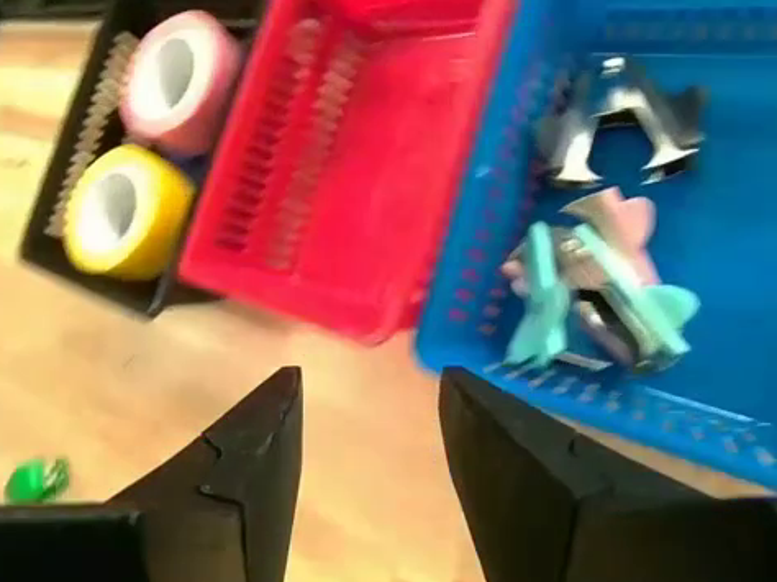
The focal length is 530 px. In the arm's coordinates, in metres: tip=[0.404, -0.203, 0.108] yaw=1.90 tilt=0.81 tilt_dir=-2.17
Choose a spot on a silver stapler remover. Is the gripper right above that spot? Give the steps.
Silver stapler remover: at (613, 105)
Where the gripper would land: (511, 407)
Error right in the picture ≈ 0.049 m
Error up in the picture ≈ 0.103 m
Picture right, in the arm's axes = (cos(yaw), sin(yaw)) = (cos(1.90), sin(1.90)) = (-0.323, 0.946)
Picture up, in the arm's axes = (-sin(yaw), cos(yaw)) = (-0.946, -0.323)
Move = error right × picture right + error up × picture up = 0.049 × (-0.323, 0.946) + 0.103 × (-0.946, -0.323) = (-0.113, 0.013) m
Goal = tip + move = (0.404, -0.203) + (-0.113, 0.013) = (0.291, -0.190) m
Distance to move = √((-0.113)² + 0.013²) = 0.114 m
Lined up (within 0.02 m)? 0.114 ≥ 0.02, so no
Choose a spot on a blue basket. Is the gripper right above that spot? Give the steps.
Blue basket: at (759, 248)
Where the gripper would land: (511, 407)
Error right in the picture ≈ 0.083 m
Error up in the picture ≈ 0.049 m
Picture right, in the arm's axes = (cos(yaw), sin(yaw)) = (cos(1.90), sin(1.90)) = (-0.323, 0.946)
Picture up, in the arm's axes = (-sin(yaw), cos(yaw)) = (-0.946, -0.323)
Move = error right × picture right + error up × picture up = 0.083 × (-0.323, 0.946) + 0.049 × (-0.946, -0.323) = (-0.073, 0.063) m
Goal = tip + move = (0.404, -0.203) + (-0.073, 0.063) = (0.331, -0.140) m
Distance to move = √((-0.073)² + 0.063²) = 0.096 m
Lined up (within 0.02 m)? 0.096 ≥ 0.02, so no
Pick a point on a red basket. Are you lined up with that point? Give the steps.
Red basket: at (341, 164)
Where the gripper would land: (511, 407)
Error right in the picture ≈ -0.065 m
Error up in the picture ≈ 0.113 m
Picture right, in the arm's axes = (cos(yaw), sin(yaw)) = (cos(1.90), sin(1.90)) = (-0.323, 0.946)
Picture up, in the arm's axes = (-sin(yaw), cos(yaw)) = (-0.946, -0.323)
Move = error right × picture right + error up × picture up = -0.065 × (-0.323, 0.946) + 0.113 × (-0.946, -0.323) = (-0.086, -0.098) m
Goal = tip + move = (0.404, -0.203) + (-0.086, -0.098) = (0.318, -0.301) m
Distance to move = √((-0.086)² + (-0.098)²) = 0.130 m
Lined up (within 0.02 m)? 0.130 ≥ 0.02, so no
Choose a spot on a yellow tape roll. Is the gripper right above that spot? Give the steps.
Yellow tape roll: at (127, 205)
Where the gripper would land: (511, 407)
Error right in the picture ≈ -0.166 m
Error up in the picture ≈ 0.100 m
Picture right, in the arm's axes = (cos(yaw), sin(yaw)) = (cos(1.90), sin(1.90)) = (-0.323, 0.946)
Picture up, in the arm's axes = (-sin(yaw), cos(yaw)) = (-0.946, -0.323)
Move = error right × picture right + error up × picture up = -0.166 × (-0.323, 0.946) + 0.100 × (-0.946, -0.323) = (-0.041, -0.189) m
Goal = tip + move = (0.404, -0.203) + (-0.041, -0.189) = (0.363, -0.392) m
Distance to move = √((-0.041)² + (-0.189)²) = 0.193 m
Lined up (within 0.02 m)? 0.193 ≥ 0.02, so no
